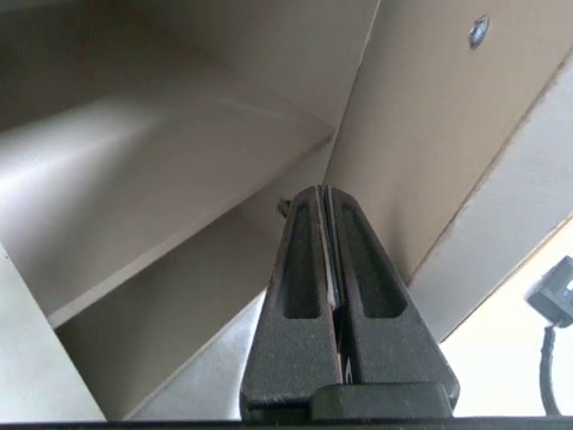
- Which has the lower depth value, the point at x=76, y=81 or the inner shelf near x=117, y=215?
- Out of the point at x=76, y=81 and the inner shelf near x=117, y=215, closest to the camera is the inner shelf near x=117, y=215.
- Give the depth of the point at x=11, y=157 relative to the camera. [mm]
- The camera sees the point at x=11, y=157 at a depth of 375 mm.
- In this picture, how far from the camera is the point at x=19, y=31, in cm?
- Along the camera's viewing axis, the point at x=19, y=31 is 55.4 cm out.
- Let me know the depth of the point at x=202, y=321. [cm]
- The camera is separated from the point at x=202, y=321 by 60.3 cm.
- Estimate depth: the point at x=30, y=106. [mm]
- The distance between the lens and the point at x=30, y=106 is 434 mm.
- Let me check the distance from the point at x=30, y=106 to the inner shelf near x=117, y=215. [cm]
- Between the point at x=30, y=106 and the inner shelf near x=117, y=215, the distance is 19.8 cm.
